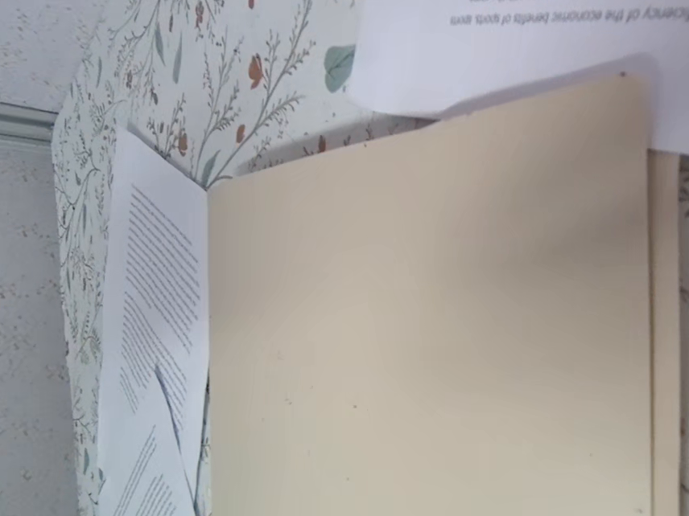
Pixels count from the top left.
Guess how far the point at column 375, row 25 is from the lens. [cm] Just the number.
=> 21.8
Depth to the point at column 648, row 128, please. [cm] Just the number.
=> 12.1
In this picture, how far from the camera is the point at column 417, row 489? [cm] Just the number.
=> 17.6
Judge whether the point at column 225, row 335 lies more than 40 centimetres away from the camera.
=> No.
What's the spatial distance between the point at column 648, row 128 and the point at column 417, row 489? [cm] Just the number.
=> 12.7
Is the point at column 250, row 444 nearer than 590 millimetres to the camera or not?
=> Yes.
